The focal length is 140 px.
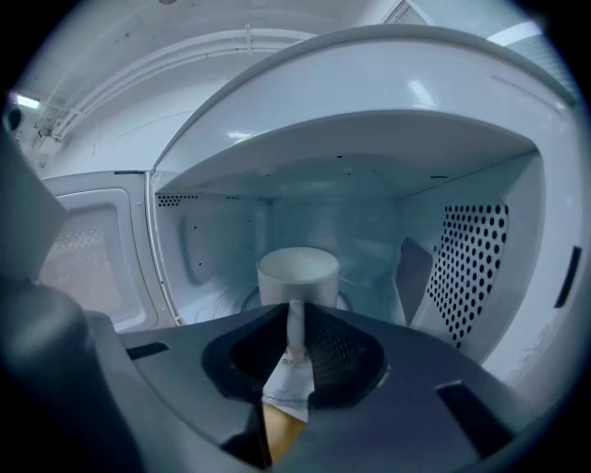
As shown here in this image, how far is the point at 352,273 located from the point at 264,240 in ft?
0.716

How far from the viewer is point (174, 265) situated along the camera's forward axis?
160mm

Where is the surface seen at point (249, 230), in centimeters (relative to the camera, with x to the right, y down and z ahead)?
(-10.5, -1.2, 30.3)

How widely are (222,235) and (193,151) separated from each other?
0.196 meters

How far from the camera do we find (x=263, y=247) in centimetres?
34.6

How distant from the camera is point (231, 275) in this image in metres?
0.261

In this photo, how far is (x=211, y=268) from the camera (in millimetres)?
223

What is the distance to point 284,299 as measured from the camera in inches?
4.32

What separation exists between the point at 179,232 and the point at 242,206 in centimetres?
13.2

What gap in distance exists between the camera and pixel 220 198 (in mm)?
222

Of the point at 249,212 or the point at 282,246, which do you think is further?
the point at 282,246

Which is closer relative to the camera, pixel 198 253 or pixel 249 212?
pixel 198 253

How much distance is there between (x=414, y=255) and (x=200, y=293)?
0.308 metres

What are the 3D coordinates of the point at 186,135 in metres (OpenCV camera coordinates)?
(-0.074, -0.068, 0.067)

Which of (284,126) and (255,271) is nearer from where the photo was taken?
(284,126)

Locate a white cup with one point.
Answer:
(297, 276)

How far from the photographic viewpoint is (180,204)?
16.2cm

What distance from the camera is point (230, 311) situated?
183 millimetres
